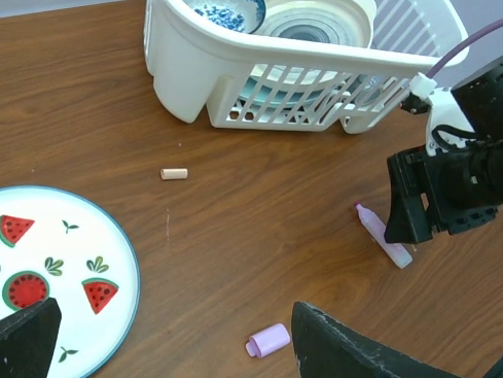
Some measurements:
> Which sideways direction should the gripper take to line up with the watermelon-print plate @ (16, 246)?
left
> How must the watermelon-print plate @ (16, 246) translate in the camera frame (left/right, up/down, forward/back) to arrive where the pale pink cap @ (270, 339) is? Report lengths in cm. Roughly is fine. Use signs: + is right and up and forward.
(25, -9, 2)
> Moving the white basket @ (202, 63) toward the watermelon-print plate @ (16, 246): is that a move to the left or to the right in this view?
left
